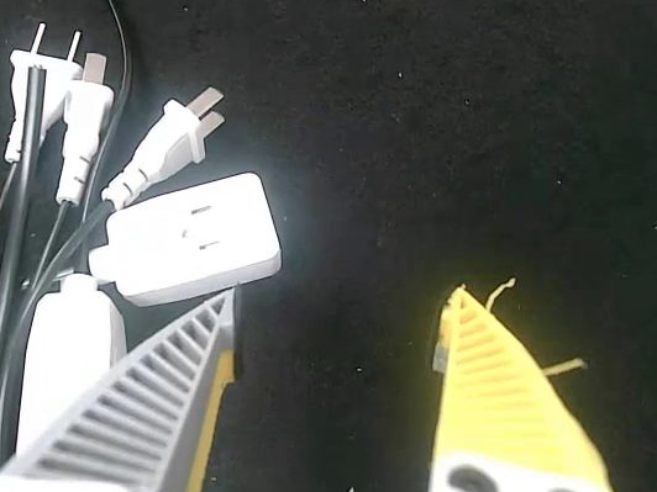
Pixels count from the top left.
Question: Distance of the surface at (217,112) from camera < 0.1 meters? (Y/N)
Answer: N

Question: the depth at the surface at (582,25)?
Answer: approx. 0.253 meters

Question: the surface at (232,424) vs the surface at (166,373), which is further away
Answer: the surface at (232,424)

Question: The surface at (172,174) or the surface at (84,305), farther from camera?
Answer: the surface at (172,174)

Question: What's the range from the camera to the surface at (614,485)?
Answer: approx. 0.180 meters

